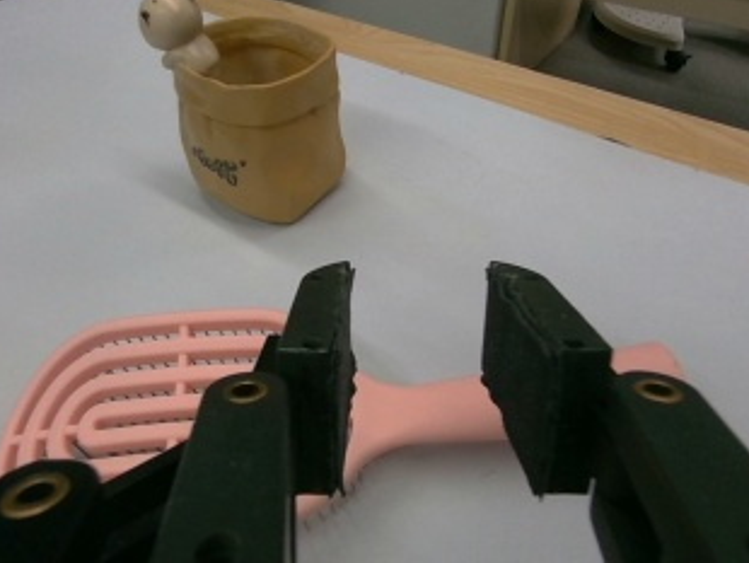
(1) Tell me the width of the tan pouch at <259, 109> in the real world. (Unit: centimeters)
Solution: around 7.4 cm
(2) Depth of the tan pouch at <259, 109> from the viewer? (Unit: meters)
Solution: around 0.220 m
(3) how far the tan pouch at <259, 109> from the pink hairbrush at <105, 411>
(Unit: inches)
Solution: around 5.1 in
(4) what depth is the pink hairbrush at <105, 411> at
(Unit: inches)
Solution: around 6.4 in
